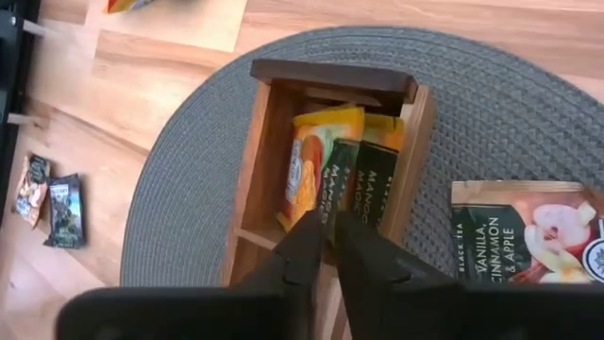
tool tip to the wooden tray seen at (260, 142): 62 mm
the orange tea bag seen at (316, 161) relative offset (hand frame): 3 mm to the left, then 13 mm up, then 30 mm forward
the vanilla-apple bag seen at (524, 231) left-right relation to gripper: right
Gripper-view vertical move to the vanilla-apple bag seen at (524, 231): down
gripper translation to the dark green tea bag seen at (337, 184): 4 mm to the right, then 9 mm up, then 15 mm forward
the vanilla-apple bag seen at (524, 231) distance along gripper axis: 22 mm
